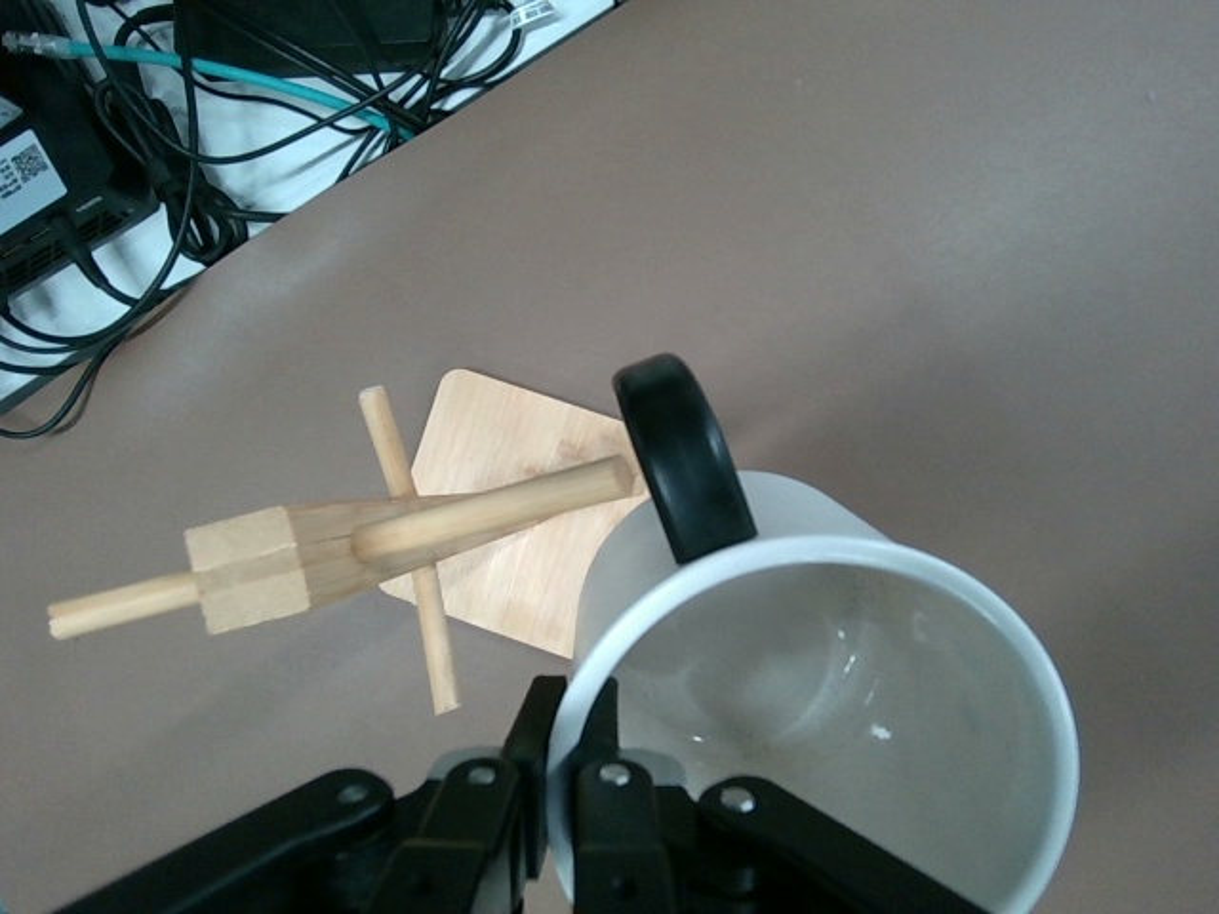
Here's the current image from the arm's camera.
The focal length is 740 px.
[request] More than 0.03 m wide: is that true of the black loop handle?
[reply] No.
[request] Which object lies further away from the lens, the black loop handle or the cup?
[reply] The cup.
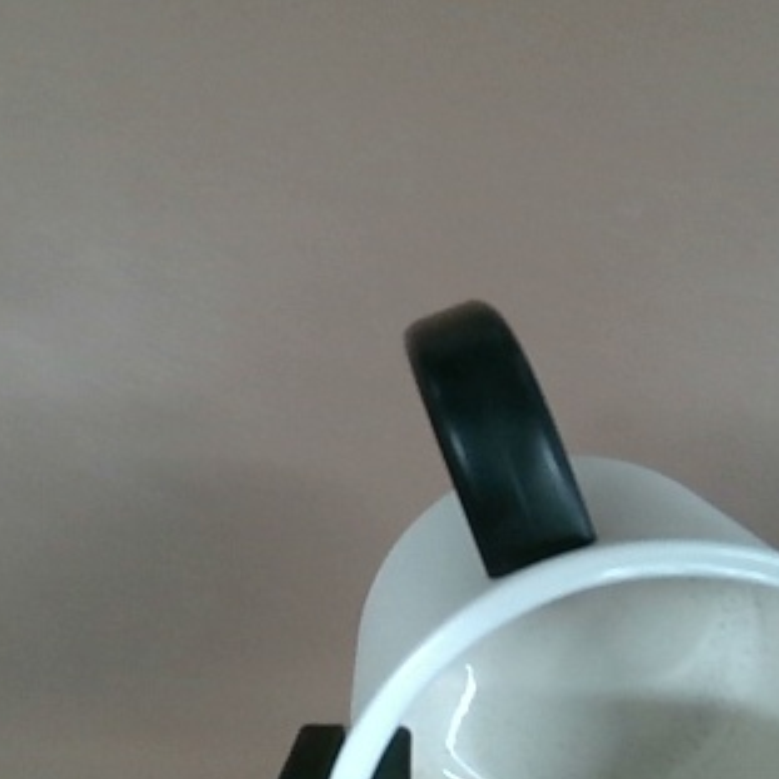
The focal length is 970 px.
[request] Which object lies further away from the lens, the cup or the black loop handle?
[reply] The cup.
